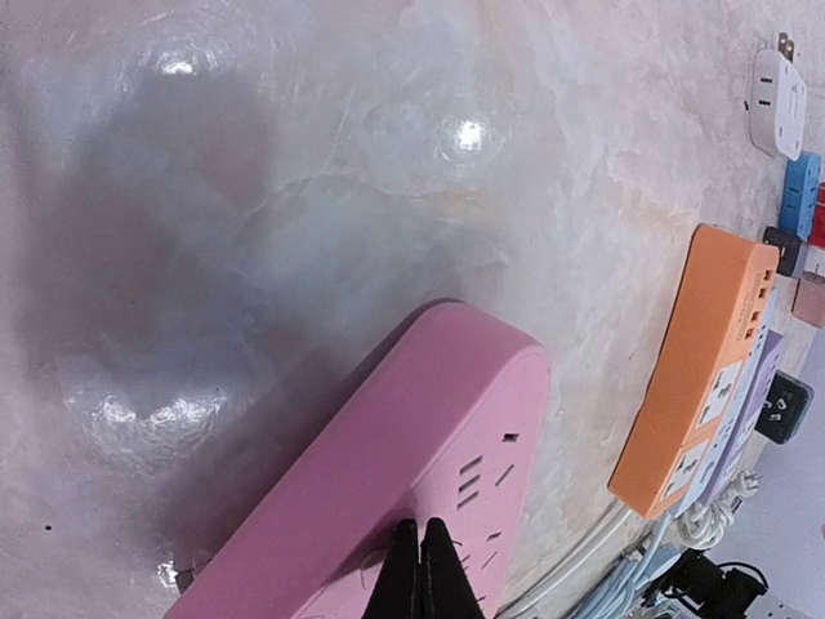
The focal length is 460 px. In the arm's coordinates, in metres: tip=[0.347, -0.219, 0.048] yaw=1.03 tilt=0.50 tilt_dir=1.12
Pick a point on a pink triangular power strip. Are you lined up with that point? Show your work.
Pink triangular power strip: at (436, 437)
Spot straight below the gripper: (348, 437)
Offset right in the image ≈ 0.008 m
Offset up in the image ≈ 0.021 m
Image right, in the arm's axes = (cos(yaw), sin(yaw)) = (cos(1.03), sin(1.03)) = (0.515, 0.857)
Image up, in the arm's axes = (-sin(yaw), cos(yaw)) = (-0.857, 0.515)
Move = offset right · image right + offset up · image up = 0.008 · (0.515, 0.857) + 0.021 · (-0.857, 0.515) = (-0.014, 0.018) m
New position = tip + move = (0.347, -0.219) + (-0.014, 0.018) = (0.333, -0.201) m
Length of the move = √((-0.014)² + 0.018²) = 0.023 m
Lined up (within 0.02 m)? 0.023 ≥ 0.02, so no
